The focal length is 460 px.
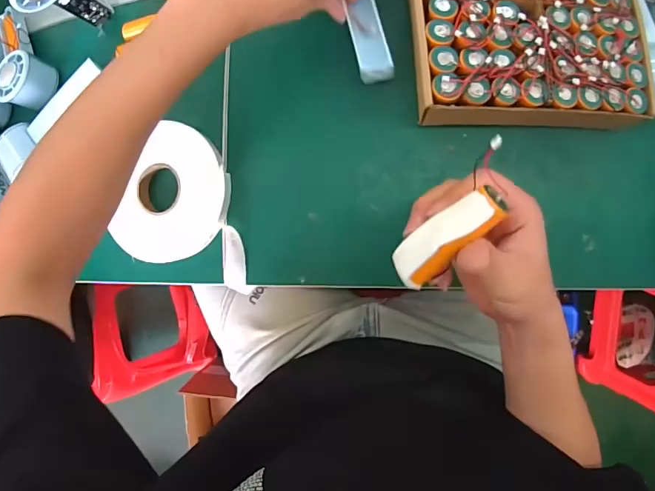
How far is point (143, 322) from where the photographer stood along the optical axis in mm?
1263

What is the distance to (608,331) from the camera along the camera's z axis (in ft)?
2.970

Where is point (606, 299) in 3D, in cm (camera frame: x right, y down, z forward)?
(66.0, 11.9, 93.2)

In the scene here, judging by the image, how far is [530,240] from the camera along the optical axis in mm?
268

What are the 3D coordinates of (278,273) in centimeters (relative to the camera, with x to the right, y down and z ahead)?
(-4.3, 2.5, 40.4)

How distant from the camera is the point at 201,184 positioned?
389 millimetres

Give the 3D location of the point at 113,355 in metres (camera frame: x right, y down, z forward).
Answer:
(-0.425, 0.211, 0.814)

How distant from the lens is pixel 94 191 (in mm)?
263

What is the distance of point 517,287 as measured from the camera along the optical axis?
0.258 metres

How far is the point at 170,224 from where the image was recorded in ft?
1.305

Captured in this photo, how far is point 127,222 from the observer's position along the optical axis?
1.303 feet

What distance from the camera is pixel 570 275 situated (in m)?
0.381
